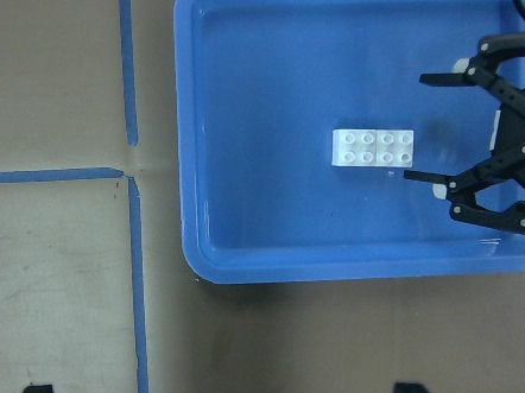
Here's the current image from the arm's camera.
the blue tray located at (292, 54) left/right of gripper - right
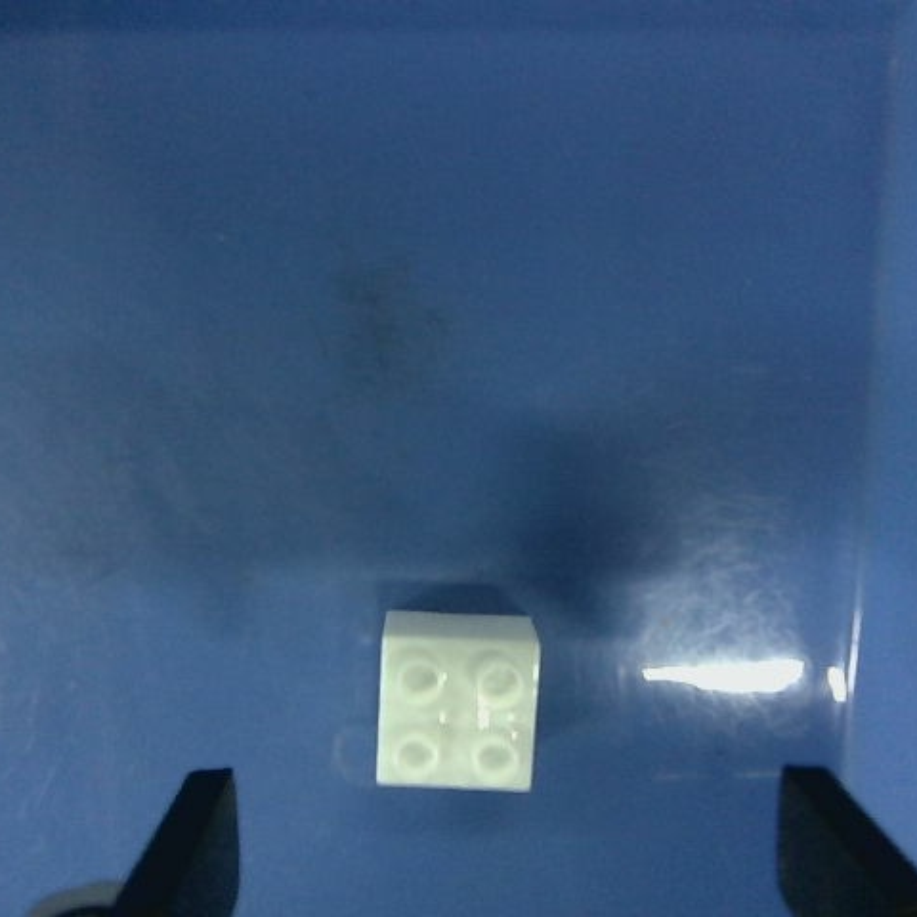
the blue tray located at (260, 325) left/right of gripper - left
